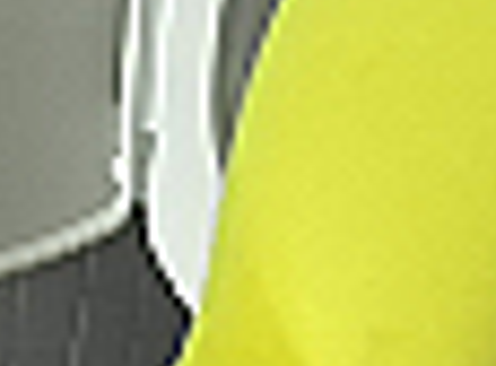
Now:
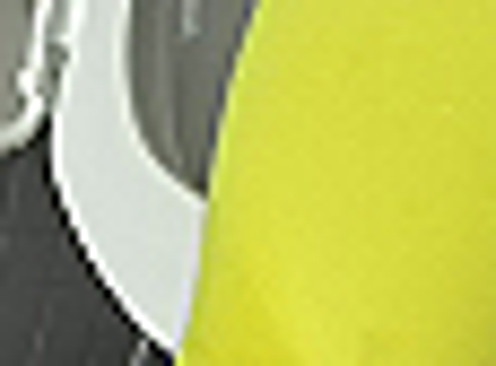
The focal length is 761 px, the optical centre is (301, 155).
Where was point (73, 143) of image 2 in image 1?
[169, 213]
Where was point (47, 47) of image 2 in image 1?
[135, 135]
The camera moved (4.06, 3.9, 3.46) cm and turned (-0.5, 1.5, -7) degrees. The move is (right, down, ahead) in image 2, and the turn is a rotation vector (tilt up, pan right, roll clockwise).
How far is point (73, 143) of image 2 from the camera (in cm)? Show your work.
Same point in image 1: (169, 213)
Lens distortion: small
With the camera's turn undone = (169, 213) rotated by (0.5, -1.5, 7) degrees = (143, 189)
Shift in x = 143 - 73 = 70 px
Pixels from centre = 143 - 301 = -158 px
Depth = (focal length * move right - pixels from centre * move ahead) / shift = (761 * 4.06 - (-158) * 3.46) / 70 = (3089.66 - (-546.68)) / 70 = 3636.34 / 70 = 51.9 cm
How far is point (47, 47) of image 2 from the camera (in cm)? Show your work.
Same point in image 1: (135, 135)
Lens distortion: small
With the camera's turn undone = (135, 135) rotated by (0.5, -1.5, 7) degrees = (118, 107)
Shift in x = 118 - 47 = 71 px
Pixels from centre = 118 - 301 = -183 px
Depth = (focal length * move right - pixels from centre * move ahead) / shift = (761 * 4.06 - (-183) * 3.46) / 71 = (3089.66 - (-633.18)) / 71 = 3722.84 / 71 = 52.4 cm
